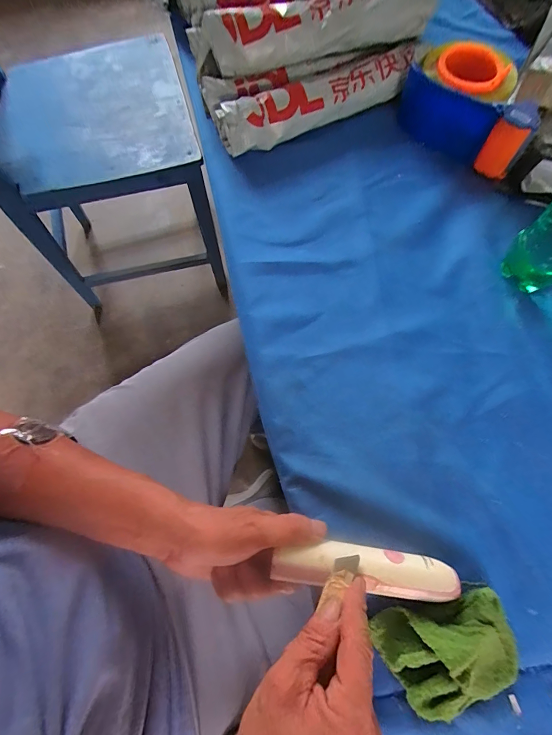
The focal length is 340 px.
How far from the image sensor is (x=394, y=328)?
34.2 cm

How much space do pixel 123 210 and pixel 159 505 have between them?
1.236 meters

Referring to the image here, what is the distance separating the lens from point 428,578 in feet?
0.813

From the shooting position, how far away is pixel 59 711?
8.93 inches

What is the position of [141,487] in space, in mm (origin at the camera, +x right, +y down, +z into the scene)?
(-108, 98, 276)

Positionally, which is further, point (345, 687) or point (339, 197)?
point (339, 197)

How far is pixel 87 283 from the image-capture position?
978 mm

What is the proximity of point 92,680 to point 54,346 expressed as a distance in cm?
101.9

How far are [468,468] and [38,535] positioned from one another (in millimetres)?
372

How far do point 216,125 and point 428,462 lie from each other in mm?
442

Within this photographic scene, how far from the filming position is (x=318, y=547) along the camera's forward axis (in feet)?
0.844

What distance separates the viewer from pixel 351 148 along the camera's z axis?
42.5cm

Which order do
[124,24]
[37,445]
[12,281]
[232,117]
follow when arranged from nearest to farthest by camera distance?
[37,445]
[232,117]
[12,281]
[124,24]

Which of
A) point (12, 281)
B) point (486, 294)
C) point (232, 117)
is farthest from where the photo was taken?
point (12, 281)

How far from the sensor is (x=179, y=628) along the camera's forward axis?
0.332m

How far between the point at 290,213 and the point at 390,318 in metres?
0.166

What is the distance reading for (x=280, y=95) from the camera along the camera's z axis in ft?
1.303

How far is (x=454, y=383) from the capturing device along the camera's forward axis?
1.063ft

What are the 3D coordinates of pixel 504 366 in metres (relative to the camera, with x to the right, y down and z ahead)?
(0.219, 0.000, 0.320)

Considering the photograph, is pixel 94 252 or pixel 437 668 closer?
pixel 437 668

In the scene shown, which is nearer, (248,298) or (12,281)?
(248,298)

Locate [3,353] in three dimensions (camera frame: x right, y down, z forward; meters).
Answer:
(-0.829, -0.039, 1.069)

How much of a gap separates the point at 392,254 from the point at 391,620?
34.3cm
